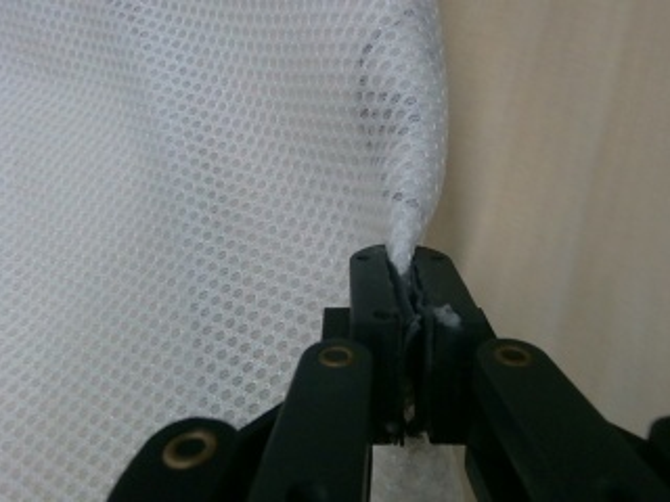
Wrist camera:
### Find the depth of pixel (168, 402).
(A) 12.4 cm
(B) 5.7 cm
(A) 12.4 cm

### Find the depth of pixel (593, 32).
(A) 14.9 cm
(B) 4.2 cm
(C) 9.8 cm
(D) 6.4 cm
(A) 14.9 cm

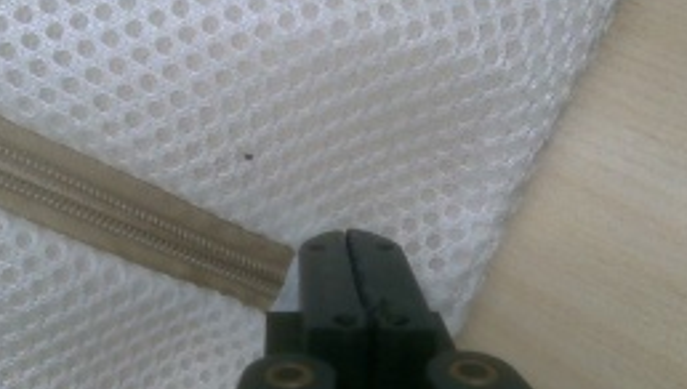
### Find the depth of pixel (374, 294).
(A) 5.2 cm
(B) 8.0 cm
(B) 8.0 cm

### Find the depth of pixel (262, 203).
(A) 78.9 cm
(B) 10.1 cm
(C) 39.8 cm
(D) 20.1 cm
(B) 10.1 cm

